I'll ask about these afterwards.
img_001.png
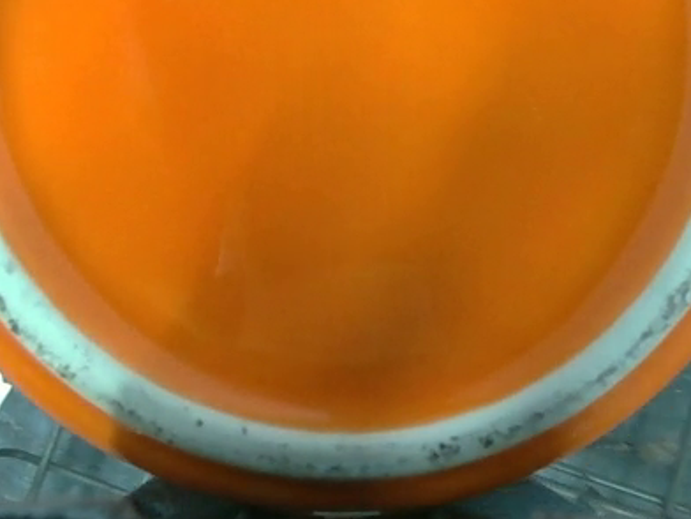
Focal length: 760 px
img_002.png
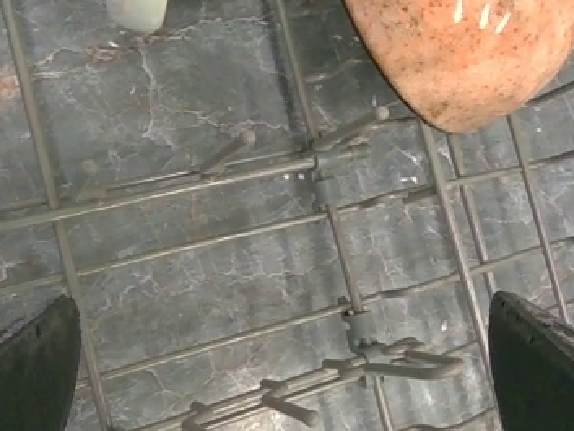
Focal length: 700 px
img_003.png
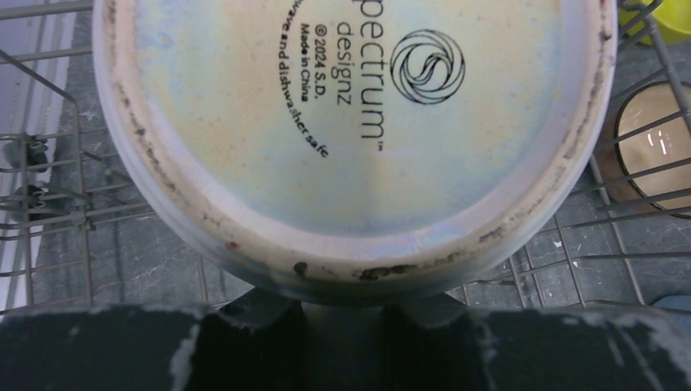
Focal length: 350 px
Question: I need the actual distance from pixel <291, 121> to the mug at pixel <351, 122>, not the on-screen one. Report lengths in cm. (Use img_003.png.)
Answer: 1.1

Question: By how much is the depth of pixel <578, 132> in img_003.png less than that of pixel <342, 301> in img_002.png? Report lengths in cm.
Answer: 26.1

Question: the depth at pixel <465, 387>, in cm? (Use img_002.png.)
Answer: 34.8

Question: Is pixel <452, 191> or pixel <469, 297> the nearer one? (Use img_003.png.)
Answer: pixel <452, 191>

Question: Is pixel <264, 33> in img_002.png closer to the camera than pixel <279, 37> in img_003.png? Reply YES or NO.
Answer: NO

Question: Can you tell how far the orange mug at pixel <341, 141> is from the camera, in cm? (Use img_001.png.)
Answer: 8.6

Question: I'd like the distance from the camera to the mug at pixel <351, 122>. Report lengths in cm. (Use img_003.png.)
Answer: 6.6

